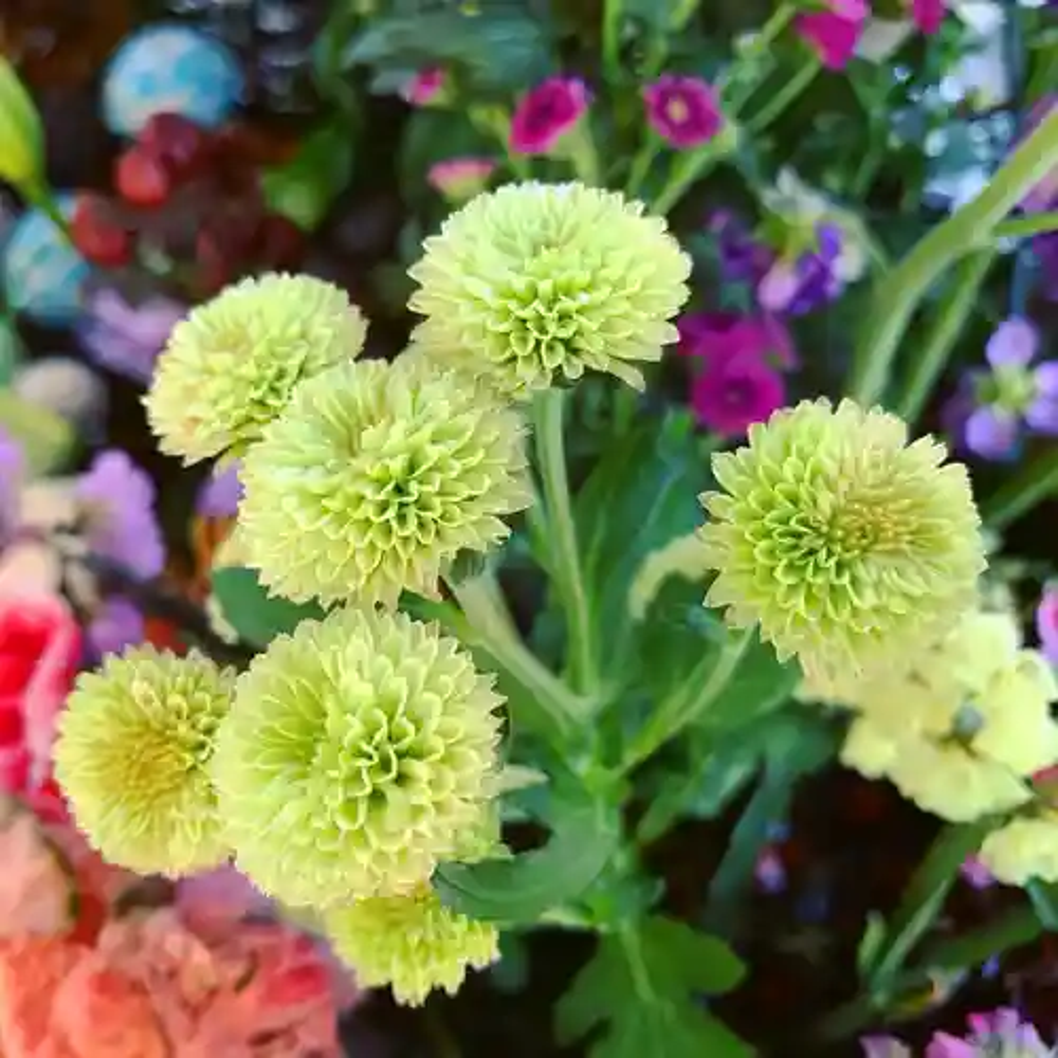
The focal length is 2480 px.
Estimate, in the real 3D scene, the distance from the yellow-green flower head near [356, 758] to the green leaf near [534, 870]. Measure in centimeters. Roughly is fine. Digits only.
7
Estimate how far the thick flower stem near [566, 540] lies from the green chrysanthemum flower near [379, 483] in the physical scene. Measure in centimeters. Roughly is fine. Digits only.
5
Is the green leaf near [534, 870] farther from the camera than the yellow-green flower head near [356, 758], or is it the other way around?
green leaf
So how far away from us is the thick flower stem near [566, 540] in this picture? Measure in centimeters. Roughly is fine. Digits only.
37
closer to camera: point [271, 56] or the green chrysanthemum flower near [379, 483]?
green chrysanthemum flower near [379, 483]
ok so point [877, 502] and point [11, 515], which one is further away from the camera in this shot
point [11, 515]
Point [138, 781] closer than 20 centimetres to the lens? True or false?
false
